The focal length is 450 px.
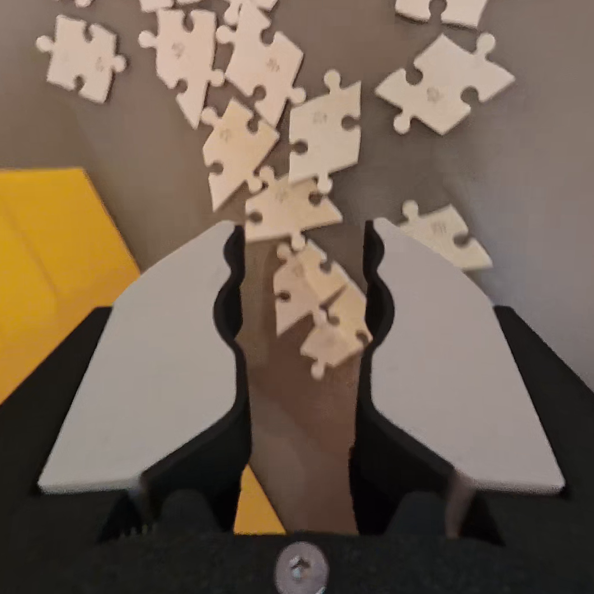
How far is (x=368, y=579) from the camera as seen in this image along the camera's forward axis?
0.051m

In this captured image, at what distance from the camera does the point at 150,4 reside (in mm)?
159

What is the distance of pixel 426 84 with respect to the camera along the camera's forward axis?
5.62 inches

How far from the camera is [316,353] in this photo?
0.196 m

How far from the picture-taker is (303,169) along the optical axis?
165mm

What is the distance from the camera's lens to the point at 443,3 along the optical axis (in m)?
0.134

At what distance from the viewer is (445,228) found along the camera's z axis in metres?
0.160

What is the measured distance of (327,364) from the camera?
0.655ft

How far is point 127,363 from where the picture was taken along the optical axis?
0.268 ft
